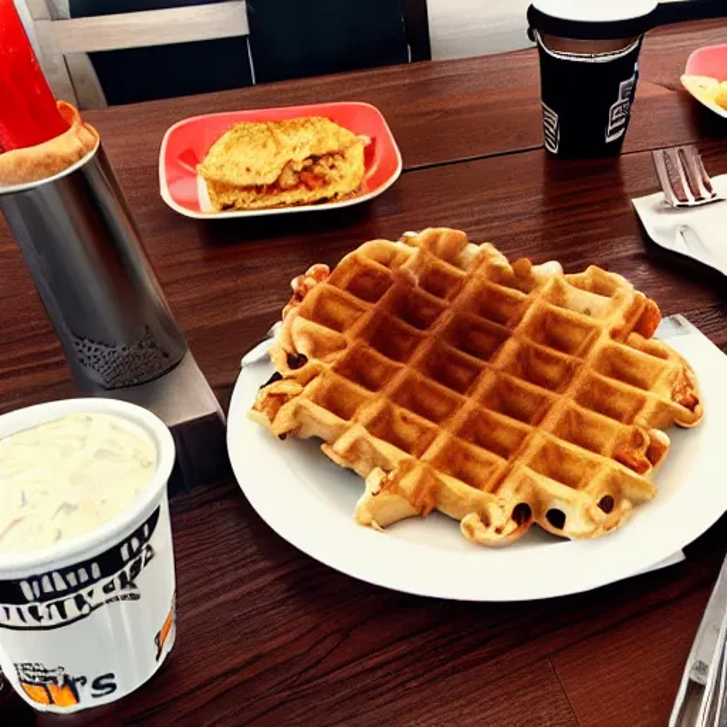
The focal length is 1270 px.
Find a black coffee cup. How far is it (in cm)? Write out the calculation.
Position in the image: (587, 95)
Endpoints: (581, 156), (592, 41)
Apparent size = sqrt((592 - 581)**2 + (156 - 41)**2) = 116 px
Physical size ~ 7.3 cm
Depth = focal length * physical size / apparent size = 1270 * 7.3 / 116 = 79.9 cm
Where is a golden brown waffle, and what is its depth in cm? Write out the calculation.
Position in the image: (477, 386)
Endpoints: (277, 344), (690, 425)
Apparent size = sqrt((690 - 277)**2 + (425 - 344)**2) = 421 px
Physical size ~ 20.1 cm
Depth = focal length * physical size / apparent size = 1270 * 20.1 / 421 = 60.6 cm
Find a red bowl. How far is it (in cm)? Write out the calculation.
Position in the image: (213, 127)
Endpoints: (159, 166), (395, 144)
Apparent size = sqrt((395 - 159)**2 + (166 - 144)**2) = 237 px
Physical size ~ 15.7 cm
Depth = focal length * physical size / apparent size = 1270 * 15.7 / 237 = 84.1 cm
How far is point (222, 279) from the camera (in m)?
0.737
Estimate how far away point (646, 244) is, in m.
0.734
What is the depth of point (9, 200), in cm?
55.2
